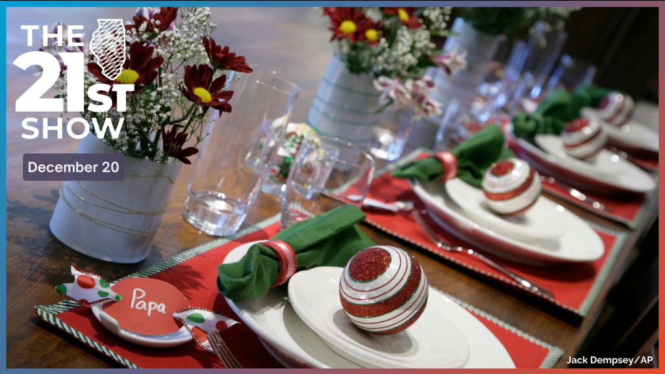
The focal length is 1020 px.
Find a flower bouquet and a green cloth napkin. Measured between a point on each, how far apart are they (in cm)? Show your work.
Flower bouquet: at (142, 125), depth ≈ 87.7 cm
Green cloth napkin: at (307, 248), depth ≈ 93.6 cm
Difference across the image ≈ 17.8 cm
Depth difference = 93.6 - 87.7 = 5.9 cm
Total distance = √(difference across the image² + depth difference²) = √(17.8² + 5.9²) = 18.8 cm
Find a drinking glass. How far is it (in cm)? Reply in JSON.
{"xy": [239, 152], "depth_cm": 103.8}
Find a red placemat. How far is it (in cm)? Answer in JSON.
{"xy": [239, 337], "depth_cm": 86.2}
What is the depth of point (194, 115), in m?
0.88
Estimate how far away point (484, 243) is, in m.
1.24
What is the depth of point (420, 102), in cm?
138.7
